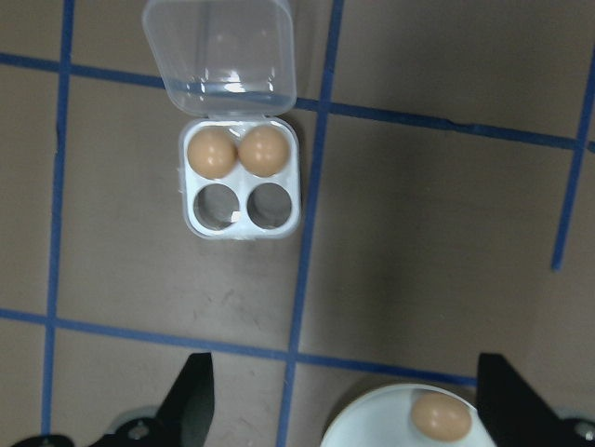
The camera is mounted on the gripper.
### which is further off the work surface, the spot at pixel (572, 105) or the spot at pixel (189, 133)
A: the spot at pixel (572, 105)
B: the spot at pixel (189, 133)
B

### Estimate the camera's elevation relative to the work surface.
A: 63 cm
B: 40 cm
B

